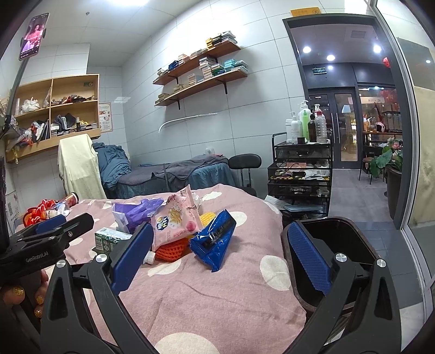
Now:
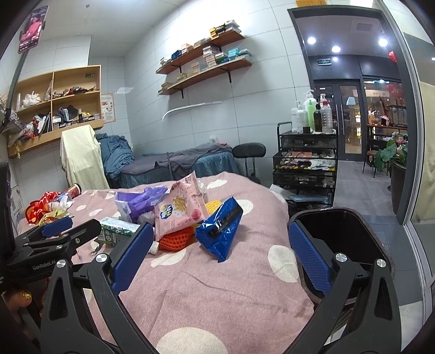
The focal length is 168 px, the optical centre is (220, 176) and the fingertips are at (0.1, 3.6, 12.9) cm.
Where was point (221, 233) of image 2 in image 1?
[214, 245]
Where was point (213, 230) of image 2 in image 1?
[206, 241]
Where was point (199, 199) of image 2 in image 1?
[194, 211]
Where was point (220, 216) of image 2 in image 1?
[214, 228]
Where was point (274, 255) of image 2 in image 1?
[266, 264]
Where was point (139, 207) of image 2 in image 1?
[136, 218]
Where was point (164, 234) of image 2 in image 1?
[160, 245]
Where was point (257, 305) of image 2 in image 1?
[248, 312]
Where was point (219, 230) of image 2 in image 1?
[213, 241]
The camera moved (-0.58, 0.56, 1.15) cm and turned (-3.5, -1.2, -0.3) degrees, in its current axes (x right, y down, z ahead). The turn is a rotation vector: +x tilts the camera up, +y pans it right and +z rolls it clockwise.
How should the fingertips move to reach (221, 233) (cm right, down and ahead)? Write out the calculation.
In image 1: (214, 245)
Lens distortion: small
Corrected for the turn = (214, 245) rotated by (3.5, 1.2, 0.3) degrees = (217, 233)
Disparity in x = 217 - 221 = -4 px, too small to triangulate
Depth by eye ≈ 23.4 cm
Right of the camera ≈ 0.1 cm
Down from the camera ≈ 8.4 cm
Offset = (right, down, depth) - fingertips = (0.1, 8.4, 23.4) - (0.1, 3.6, 12.9) = (0.0, 4.8, 10.5) cm
Between the fingers? no
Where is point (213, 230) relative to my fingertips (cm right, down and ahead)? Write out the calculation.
In image 1: (206, 241)
Lens distortion: small
Corrected for the turn = (206, 241) rotated by (3.5, 1.2, 0.3) degrees = (209, 229)
Disparity in x = 209 - 213 = -4 px, too small to triangulate
Depth by eye ≈ 23.3 cm
Right of the camera ≈ -1.1 cm
Down from the camera ≈ 7.9 cm
Offset = (right, down, depth) - fingertips = (-1.1, 7.9, 23.3) - (0.1, 3.6, 12.9) = (-1.2, 4.3, 10.4) cm
Between the fingers? no
